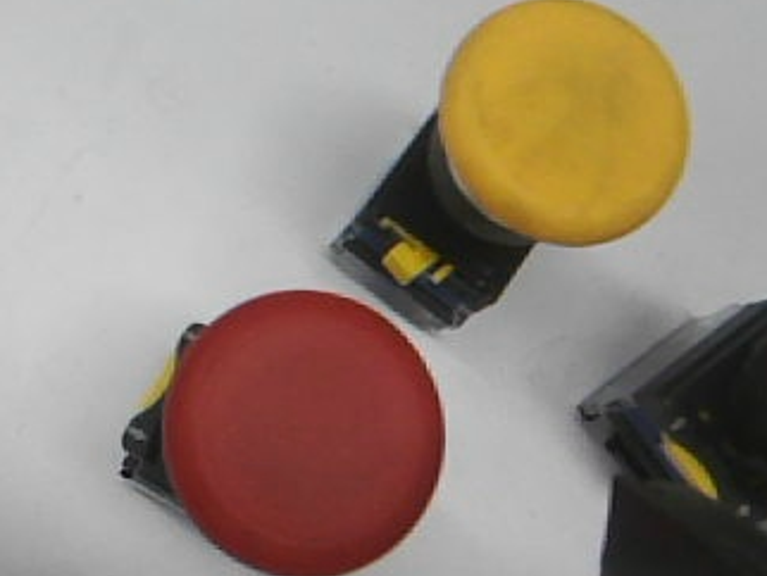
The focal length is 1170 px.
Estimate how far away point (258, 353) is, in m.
0.157
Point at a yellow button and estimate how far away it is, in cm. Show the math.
Position in the image: (560, 110)
Edges: (439, 121), (687, 121)
Size in the image = 687 − 439 = 248 px
True size ≈ 3.8 cm
Depth = focal length × true size ÷ size in the image = 1170 × 3.8 ÷ 248 = 17.9 cm
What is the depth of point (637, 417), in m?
0.217
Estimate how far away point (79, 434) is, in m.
0.225
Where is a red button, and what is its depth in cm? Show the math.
Position in the image: (303, 420)
Edges: (165, 434), (444, 434)
Size in the image = 444 − 165 = 279 px
True size ≈ 3.8 cm
Depth = focal length × true size ÷ size in the image = 1170 × 3.8 ÷ 279 = 15.9 cm
